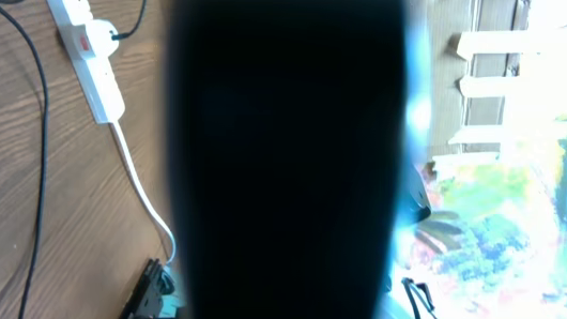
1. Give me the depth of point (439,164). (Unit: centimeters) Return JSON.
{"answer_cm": 101.4}
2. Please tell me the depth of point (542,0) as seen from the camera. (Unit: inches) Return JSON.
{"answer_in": 31.4}
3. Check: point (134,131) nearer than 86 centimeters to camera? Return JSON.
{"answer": true}
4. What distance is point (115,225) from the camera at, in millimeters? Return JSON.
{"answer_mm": 561}
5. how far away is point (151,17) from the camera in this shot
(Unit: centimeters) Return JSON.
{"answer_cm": 76.2}
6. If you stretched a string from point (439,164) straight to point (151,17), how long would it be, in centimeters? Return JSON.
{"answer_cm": 85.5}
